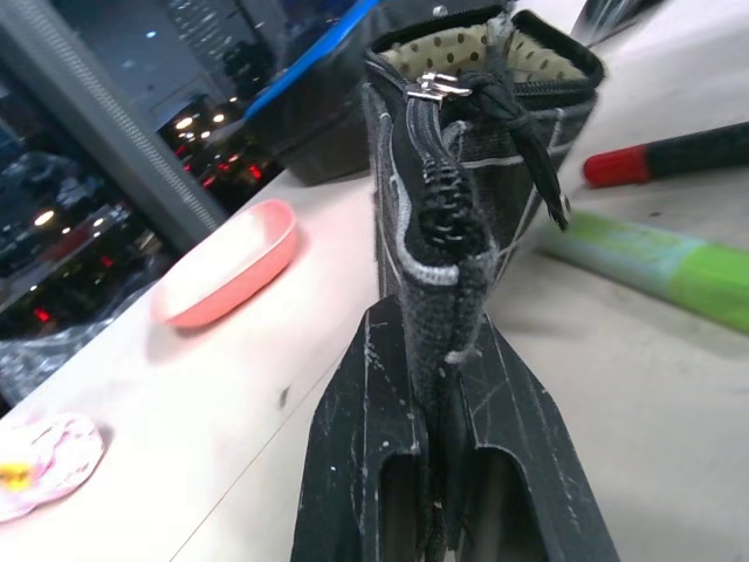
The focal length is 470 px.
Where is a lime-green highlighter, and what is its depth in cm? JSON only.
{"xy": [691, 272], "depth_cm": 16.0}
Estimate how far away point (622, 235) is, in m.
0.19
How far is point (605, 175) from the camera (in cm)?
23.9
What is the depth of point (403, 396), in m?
0.06
